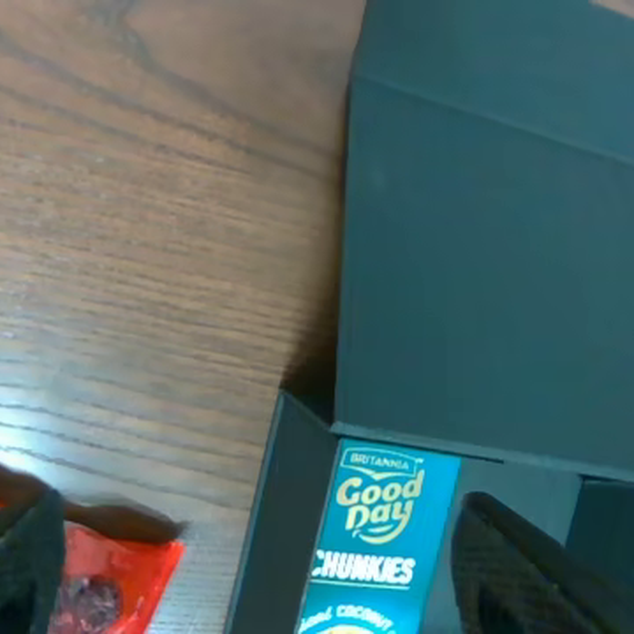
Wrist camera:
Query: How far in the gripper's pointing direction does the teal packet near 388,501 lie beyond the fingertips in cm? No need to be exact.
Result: 13 centimeters ahead.
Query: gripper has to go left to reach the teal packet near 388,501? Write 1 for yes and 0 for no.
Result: 0
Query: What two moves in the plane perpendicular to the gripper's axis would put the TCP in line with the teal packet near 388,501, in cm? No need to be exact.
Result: It's 6 centimeters to the right and 12 centimeters down.
